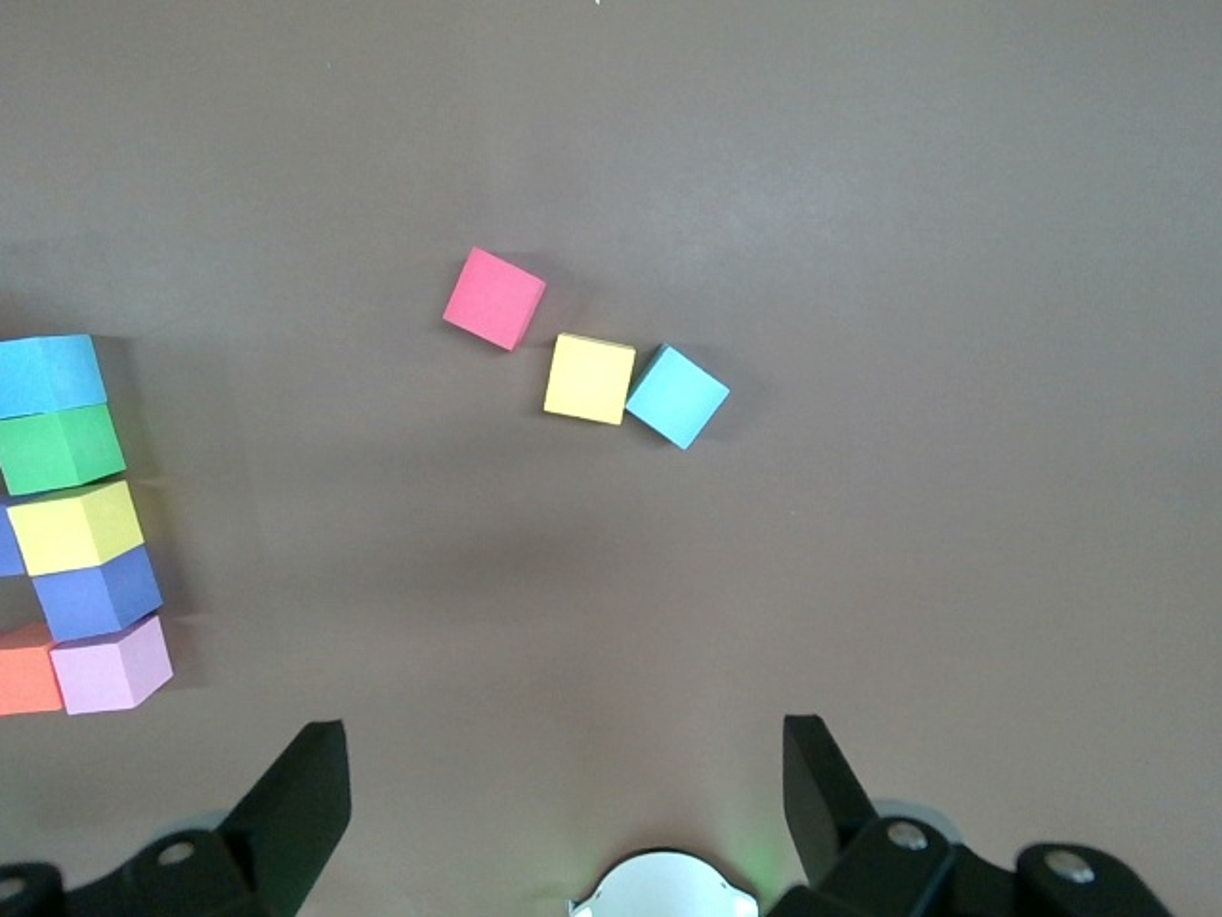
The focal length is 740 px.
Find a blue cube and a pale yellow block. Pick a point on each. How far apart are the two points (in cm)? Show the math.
Blue cube: pixel (676, 396), depth: about 58.3 cm
Pale yellow block: pixel (592, 371), depth: about 57.7 cm
Offset in the image plane: about 6.9 cm
Depth offset = 58.3 - 57.7 = 0.6 cm
Straight-line distance = sqrt(offset in the image plane^2 + depth offset^2) = sqrt(6.9^2 + 0.6^2) = 6.9 cm
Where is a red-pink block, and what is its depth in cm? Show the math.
Position in the image: (493, 300)
Edge pixels: (458, 282), (531, 316)
Apparent size = sqrt((531 - 458)^2 + (316 - 282)^2) = 81 px
True size: about 6.1 cm
Distance from the camera = focal length * true size / apparent size = 740 * 6.1 / 81 = 55.7 cm
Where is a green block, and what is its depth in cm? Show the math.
Position in the image: (52, 449)
Edge pixels: (54, 413), (66, 485)
Apparent size = sqrt((66 - 54)^2 + (485 - 413)^2) = 73 px
True size: about 5.9 cm
Distance from the camera = focal length * true size / apparent size = 740 * 5.9 / 73 = 59.8 cm
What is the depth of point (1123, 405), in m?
0.635
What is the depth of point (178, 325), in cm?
63.0
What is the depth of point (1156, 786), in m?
0.712
